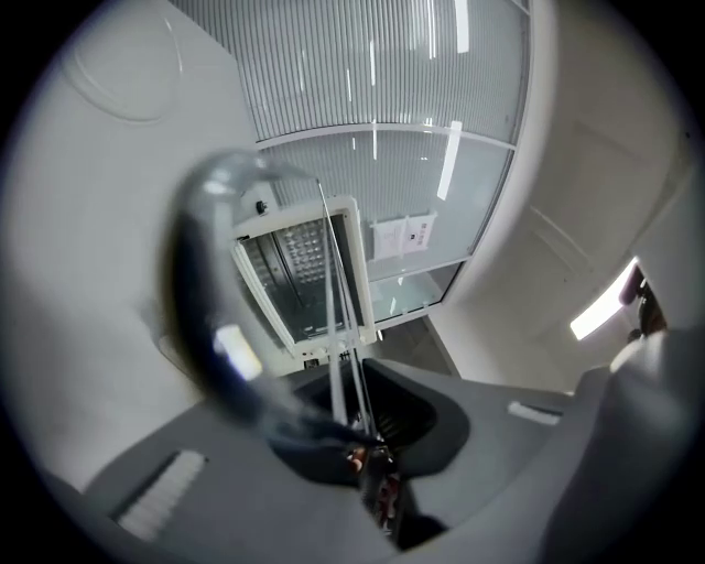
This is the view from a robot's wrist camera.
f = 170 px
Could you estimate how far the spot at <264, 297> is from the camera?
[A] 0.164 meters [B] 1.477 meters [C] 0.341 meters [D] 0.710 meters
[C] 0.341 meters
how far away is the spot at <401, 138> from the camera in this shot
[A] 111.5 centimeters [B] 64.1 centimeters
[B] 64.1 centimeters
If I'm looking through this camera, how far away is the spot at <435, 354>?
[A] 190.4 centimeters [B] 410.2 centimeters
[B] 410.2 centimeters
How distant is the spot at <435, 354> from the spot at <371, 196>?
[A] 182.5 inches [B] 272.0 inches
[A] 182.5 inches
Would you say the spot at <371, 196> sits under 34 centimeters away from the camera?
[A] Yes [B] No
[B] No
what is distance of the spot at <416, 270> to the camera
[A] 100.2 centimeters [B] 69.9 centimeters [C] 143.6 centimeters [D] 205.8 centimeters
[C] 143.6 centimeters
